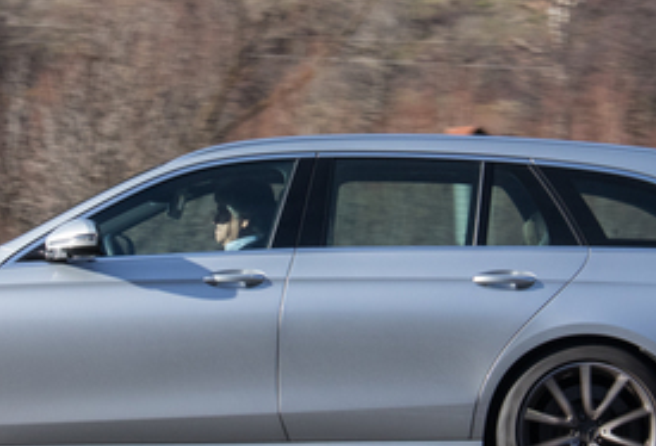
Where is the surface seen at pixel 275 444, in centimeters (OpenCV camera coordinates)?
(-21, 88, 1471)

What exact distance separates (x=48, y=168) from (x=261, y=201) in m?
37.3

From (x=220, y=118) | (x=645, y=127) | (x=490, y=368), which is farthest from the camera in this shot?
(x=645, y=127)

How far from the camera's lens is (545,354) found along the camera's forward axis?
14.9 m

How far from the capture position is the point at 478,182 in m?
15.3

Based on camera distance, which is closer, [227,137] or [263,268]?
[263,268]

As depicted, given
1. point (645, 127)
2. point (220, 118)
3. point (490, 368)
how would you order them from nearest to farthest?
point (490, 368) < point (220, 118) < point (645, 127)

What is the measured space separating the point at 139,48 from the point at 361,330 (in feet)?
151

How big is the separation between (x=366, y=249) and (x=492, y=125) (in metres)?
60.0

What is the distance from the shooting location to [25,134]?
53.7 m

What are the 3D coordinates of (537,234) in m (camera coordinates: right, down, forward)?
(0.85, 0.05, 15.15)

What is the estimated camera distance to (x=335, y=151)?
15426 mm

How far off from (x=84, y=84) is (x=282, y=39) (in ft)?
33.4

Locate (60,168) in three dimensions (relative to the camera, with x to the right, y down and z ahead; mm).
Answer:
(-3743, -769, 52107)

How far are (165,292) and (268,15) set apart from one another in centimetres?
5142

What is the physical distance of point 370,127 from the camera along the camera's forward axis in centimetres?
6464

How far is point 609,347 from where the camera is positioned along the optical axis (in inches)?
585

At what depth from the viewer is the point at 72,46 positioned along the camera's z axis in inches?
2495

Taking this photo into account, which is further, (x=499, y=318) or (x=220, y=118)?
(x=220, y=118)

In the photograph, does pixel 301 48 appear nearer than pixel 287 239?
No

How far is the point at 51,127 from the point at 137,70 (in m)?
5.75

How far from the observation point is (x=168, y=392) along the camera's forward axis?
48.2 feet

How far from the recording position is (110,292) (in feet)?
48.6
